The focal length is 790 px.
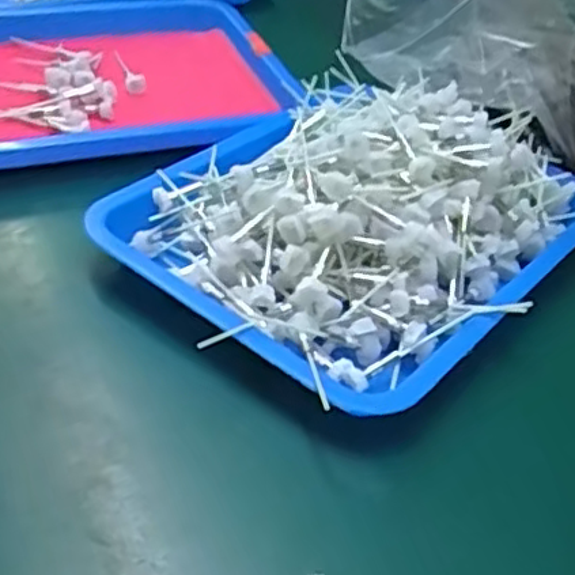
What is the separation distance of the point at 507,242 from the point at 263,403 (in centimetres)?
22.5

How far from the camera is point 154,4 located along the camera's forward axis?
0.84 m

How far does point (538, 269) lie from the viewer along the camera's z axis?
1.769ft

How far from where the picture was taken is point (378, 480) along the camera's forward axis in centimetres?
42.6

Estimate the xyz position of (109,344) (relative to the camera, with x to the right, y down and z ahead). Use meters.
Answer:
(-0.112, 0.036, 0.498)

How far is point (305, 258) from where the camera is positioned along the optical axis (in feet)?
1.64

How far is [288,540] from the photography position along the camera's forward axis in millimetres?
394

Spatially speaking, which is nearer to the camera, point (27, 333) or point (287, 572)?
point (287, 572)

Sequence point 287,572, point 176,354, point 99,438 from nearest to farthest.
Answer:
point 287,572, point 99,438, point 176,354

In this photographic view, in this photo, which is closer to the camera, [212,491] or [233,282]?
[212,491]

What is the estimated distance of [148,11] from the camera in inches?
33.12

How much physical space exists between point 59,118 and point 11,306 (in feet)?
0.73

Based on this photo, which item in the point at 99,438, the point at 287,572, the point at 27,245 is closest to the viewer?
the point at 287,572

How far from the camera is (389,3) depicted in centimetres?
73.2

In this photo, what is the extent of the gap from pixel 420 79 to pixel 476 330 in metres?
0.26

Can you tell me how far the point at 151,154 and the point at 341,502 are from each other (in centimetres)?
35.3

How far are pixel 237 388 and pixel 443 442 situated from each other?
124 mm

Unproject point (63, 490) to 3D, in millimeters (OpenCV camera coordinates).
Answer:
(-116, 105, 406)

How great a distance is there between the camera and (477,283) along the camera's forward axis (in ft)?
1.79

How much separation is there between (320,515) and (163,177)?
0.28 metres

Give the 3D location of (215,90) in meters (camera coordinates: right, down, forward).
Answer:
(-0.077, -0.210, 0.852)

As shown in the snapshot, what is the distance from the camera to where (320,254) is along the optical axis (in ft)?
1.65

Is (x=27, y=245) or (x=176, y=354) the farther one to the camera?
(x=27, y=245)
